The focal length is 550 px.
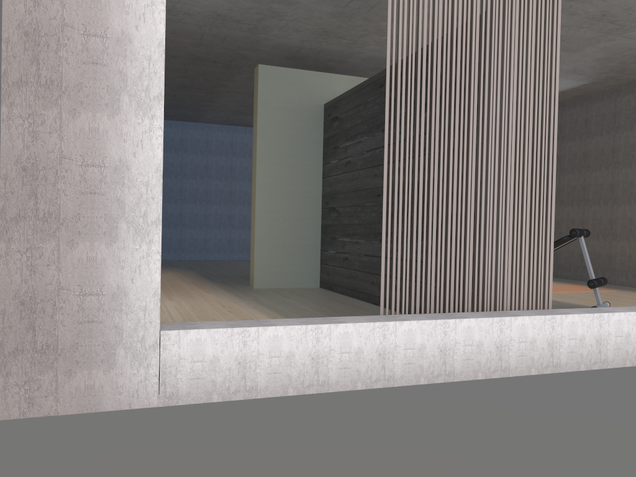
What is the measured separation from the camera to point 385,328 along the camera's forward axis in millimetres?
2591

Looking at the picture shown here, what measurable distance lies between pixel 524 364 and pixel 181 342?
1762 mm

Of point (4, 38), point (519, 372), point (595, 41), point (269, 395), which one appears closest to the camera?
point (4, 38)

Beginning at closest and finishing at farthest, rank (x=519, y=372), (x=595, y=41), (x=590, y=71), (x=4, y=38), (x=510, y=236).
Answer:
(x=4, y=38) → (x=519, y=372) → (x=510, y=236) → (x=595, y=41) → (x=590, y=71)

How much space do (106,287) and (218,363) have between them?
1.83 ft

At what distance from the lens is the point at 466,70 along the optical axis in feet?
9.72

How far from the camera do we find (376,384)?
2.58 metres

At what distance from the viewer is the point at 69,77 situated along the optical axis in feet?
6.87

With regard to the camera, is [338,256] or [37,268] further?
[338,256]

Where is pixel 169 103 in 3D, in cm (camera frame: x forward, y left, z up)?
(940, 253, 230)

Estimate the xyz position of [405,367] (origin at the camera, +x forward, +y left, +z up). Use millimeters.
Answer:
(2632, -420, -619)

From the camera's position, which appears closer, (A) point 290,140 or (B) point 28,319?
(B) point 28,319

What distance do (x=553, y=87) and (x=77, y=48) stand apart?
2.50m

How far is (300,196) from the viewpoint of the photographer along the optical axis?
637 centimetres

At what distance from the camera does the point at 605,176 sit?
7.85 meters

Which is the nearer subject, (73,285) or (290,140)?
(73,285)

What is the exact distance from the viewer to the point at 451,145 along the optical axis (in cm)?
293

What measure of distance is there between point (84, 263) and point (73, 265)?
40mm

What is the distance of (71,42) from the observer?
2.09m

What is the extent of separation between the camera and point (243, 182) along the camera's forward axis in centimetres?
1146

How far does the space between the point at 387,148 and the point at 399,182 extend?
1920 mm

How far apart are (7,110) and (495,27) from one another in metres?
2.43

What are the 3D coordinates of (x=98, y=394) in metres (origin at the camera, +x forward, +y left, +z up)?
(2.16, 0.86, -0.61)
